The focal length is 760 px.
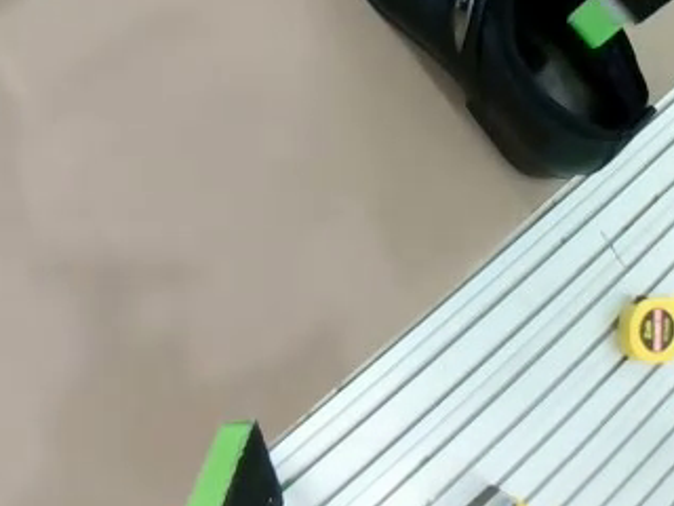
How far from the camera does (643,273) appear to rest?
2.133ft

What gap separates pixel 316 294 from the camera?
1.436 ft

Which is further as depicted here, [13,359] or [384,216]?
[384,216]

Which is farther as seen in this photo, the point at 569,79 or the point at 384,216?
the point at 384,216

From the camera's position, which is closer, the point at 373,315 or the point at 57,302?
the point at 57,302

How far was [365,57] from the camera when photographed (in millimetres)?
447

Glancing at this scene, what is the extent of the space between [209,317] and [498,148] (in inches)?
7.93

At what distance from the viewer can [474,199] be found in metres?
0.462

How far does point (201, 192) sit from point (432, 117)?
5.76 inches

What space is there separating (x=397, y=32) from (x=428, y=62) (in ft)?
0.088

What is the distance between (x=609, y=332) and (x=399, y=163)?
0.303 meters

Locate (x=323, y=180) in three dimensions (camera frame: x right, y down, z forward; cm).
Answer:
(-0.8, -4.1, 44.0)

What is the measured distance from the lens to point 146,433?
1.354 ft

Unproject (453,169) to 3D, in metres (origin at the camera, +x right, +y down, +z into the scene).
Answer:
(0.071, -0.050, 0.460)

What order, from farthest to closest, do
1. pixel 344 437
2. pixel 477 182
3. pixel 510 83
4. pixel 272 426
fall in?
pixel 344 437 → pixel 477 182 → pixel 272 426 → pixel 510 83

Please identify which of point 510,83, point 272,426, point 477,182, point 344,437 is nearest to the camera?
point 510,83

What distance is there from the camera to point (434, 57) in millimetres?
438

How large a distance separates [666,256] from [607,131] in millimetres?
308

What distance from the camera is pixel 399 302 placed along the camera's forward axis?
1.474ft

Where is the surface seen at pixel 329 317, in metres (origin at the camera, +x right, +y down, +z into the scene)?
(-0.005, 0.037, 0.439)

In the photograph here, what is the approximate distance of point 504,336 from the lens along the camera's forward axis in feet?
2.023

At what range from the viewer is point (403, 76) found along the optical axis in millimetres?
453

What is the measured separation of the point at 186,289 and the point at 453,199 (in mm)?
168
